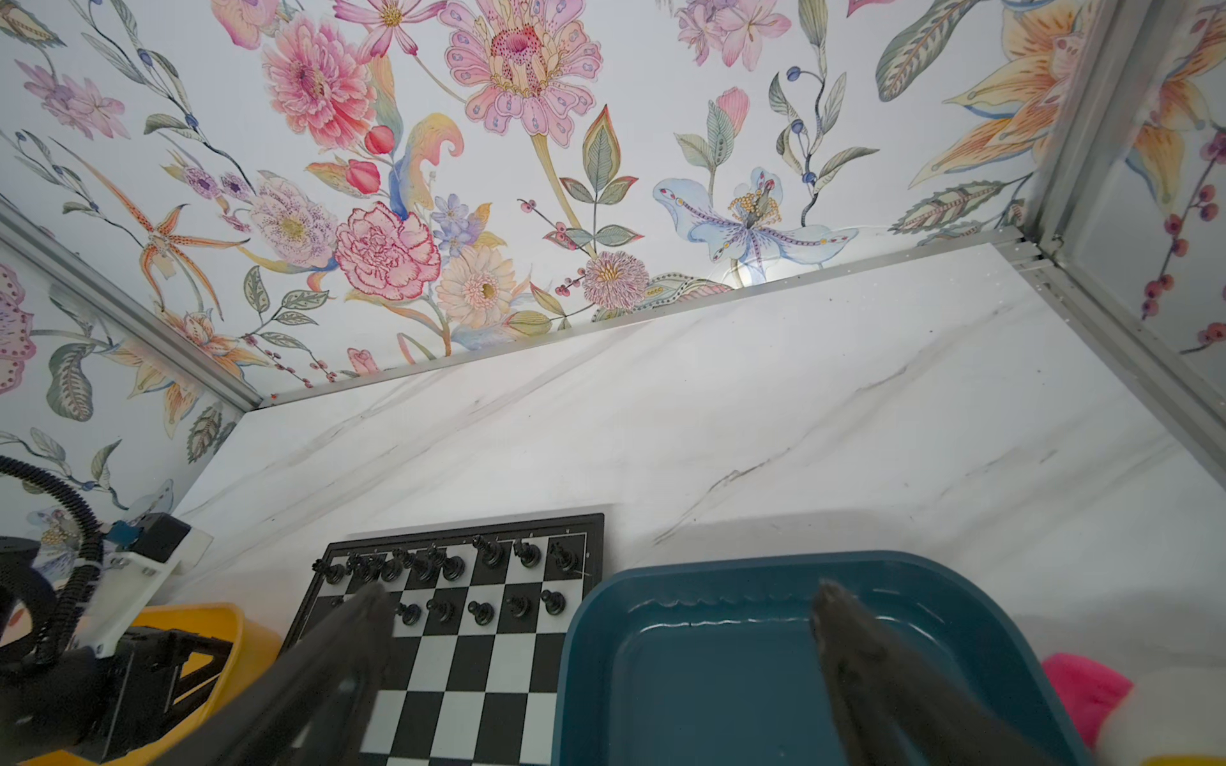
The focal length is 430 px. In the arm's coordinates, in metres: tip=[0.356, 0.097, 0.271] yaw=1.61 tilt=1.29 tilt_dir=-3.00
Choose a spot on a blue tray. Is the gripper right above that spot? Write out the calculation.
Blue tray: at (691, 676)
Going straight down, the gripper lands at: (735, 754)
Gap right in the image: about -0.020 m
Gap up in the image: about 0.039 m
Image right, in the arm's axes = (cos(yaw), sin(yaw)) = (cos(1.61), sin(1.61)) = (-0.039, 0.999)
Image up, in the arm's axes = (-sin(yaw), cos(yaw)) = (-0.999, -0.039)
Move = gap right * image right + gap up * image up = -0.020 * (-0.039, 0.999) + 0.039 * (-0.999, -0.039) = (-0.038, -0.022) m
Goal = tip + move = (0.356, 0.097) + (-0.038, -0.022) = (0.318, 0.075) m
Distance to move = sqrt((-0.038)^2 + (-0.022)^2) = 0.044 m
Lined up (within 0.02 m)? 0.044 >= 0.02, so no
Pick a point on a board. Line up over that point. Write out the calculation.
Board: at (466, 698)
Going straight down, the gripper lands at: (735, 754)
Gap right in the image: about -0.186 m
Gap up in the image: about 0.037 m
Image right, in the arm's axes = (cos(yaw), sin(yaw)) = (cos(1.61), sin(1.61)) = (-0.039, 0.999)
Image up, in the arm's axes = (-sin(yaw), cos(yaw)) = (-0.999, -0.039)
Move = gap right * image right + gap up * image up = -0.186 * (-0.039, 0.999) + 0.037 * (-0.999, -0.039) = (-0.030, -0.187) m
Goal = tip + move = (0.356, 0.097) + (-0.030, -0.187) = (0.326, -0.090) m
Distance to move = sqrt((-0.030)^2 + (-0.187)^2) = 0.189 m
Lined up before the move (within 0.02 m)? 0.189 >= 0.02, so no
